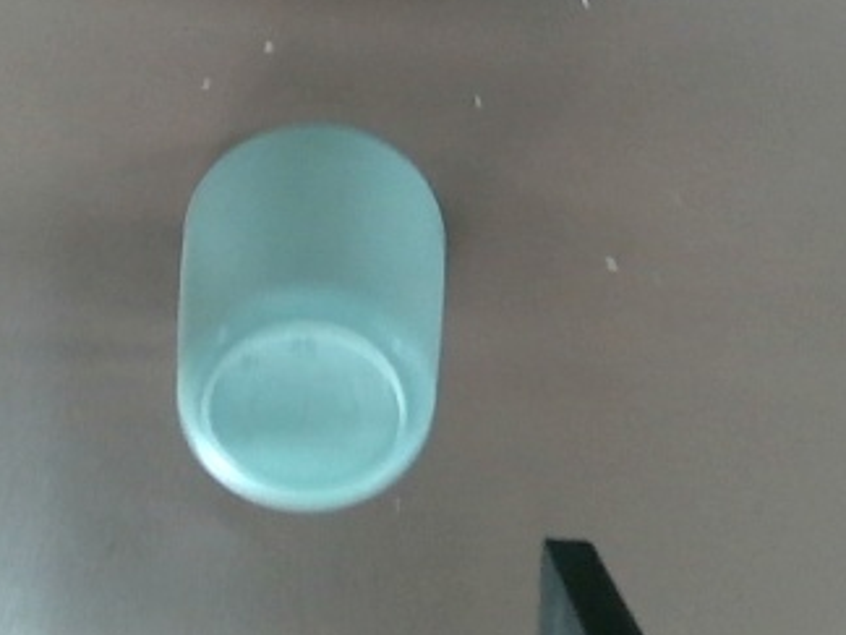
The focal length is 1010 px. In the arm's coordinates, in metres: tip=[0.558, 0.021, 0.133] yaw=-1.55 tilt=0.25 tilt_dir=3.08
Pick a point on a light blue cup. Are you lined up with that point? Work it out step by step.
Light blue cup: pixel (317, 236)
Going straight down, the gripper lands at: (271, 383)
Offset right in the image ≈ 0.009 m
Offset up in the image ≈ 0.022 m
Image right, in the arm's axes = (cos(yaw), sin(yaw)) = (cos(-1.55), sin(-1.55)) = (0.021, -1.000)
Image up, in the arm's axes = (-sin(yaw), cos(yaw)) = (1.000, 0.021)
Move = offset right × image right + offset up × image up = 0.009 × (0.021, -1.000) + 0.022 × (1.000, 0.021) = (0.022, -0.009) m
Goal = tip + move = (0.558, 0.021) + (0.022, -0.009) = (0.580, 0.012) m
Distance to move = √(0.022² + (-0.009)²) = 0.024 m
Lined up (within 0.02 m)? 0.024 ≥ 0.02, so no
